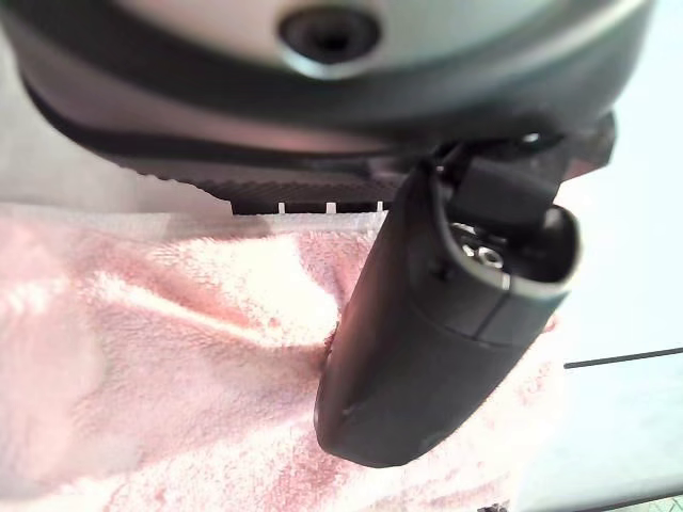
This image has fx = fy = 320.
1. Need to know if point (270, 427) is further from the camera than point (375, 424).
yes
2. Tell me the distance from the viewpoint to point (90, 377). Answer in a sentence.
From the lens, point (90, 377) is about 0.118 m away.
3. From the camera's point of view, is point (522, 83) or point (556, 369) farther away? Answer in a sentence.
Of point (556, 369) and point (522, 83), the one sitting further away is point (556, 369).
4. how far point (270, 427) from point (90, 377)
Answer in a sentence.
distance from point (270, 427) to point (90, 377) is roughly 0.069 m
